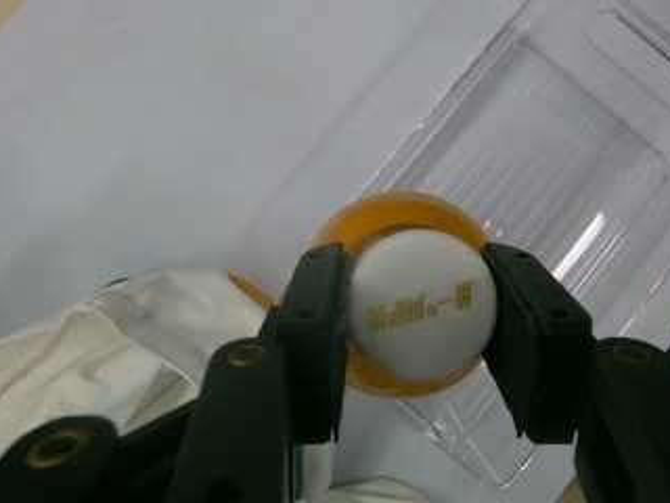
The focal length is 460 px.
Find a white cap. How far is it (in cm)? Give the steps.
Pixel: (421, 288)
Opposite edges: (422, 229), (422, 382)
Apparent size = 382 - 229 = 153 px
Physical size ≈ 3.0 cm
Distance from the camera = focal length × physical size / apparent size = 460 × 3.0 / 153 = 9.0 cm
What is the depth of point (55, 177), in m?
0.302
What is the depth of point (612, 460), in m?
0.065
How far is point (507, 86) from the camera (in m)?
0.322
